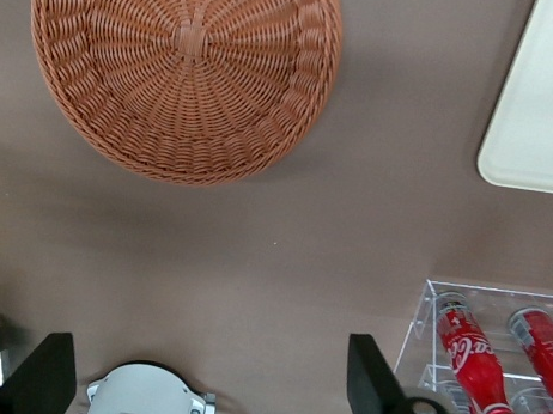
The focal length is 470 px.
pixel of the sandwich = Sandwich not found.
